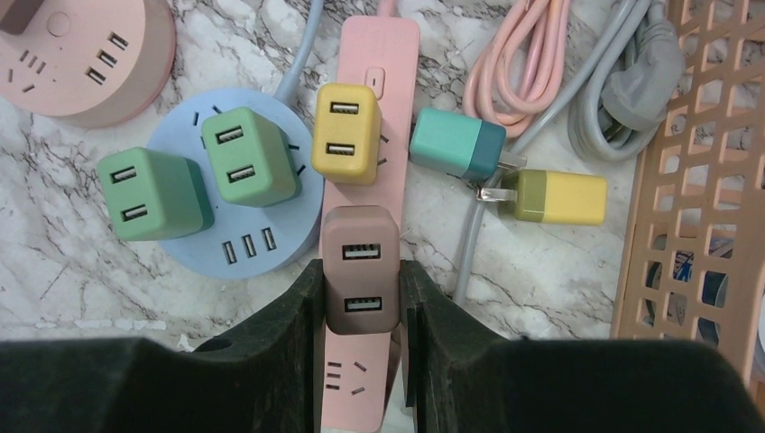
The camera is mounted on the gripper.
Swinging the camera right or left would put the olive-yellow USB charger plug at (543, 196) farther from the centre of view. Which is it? Left
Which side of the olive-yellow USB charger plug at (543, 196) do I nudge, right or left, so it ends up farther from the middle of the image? Left
